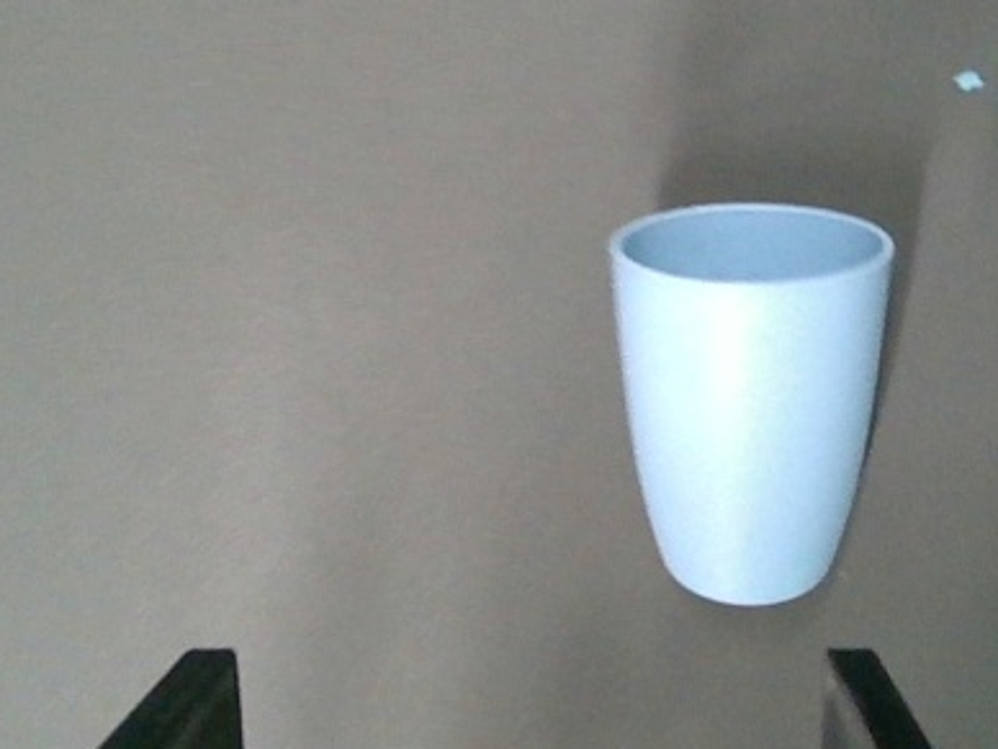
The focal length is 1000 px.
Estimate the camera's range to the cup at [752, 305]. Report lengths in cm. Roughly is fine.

26 centimetres or so.

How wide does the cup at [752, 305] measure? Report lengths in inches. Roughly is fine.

3 inches, roughly.

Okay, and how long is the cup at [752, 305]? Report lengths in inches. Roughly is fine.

It's 5 inches long.

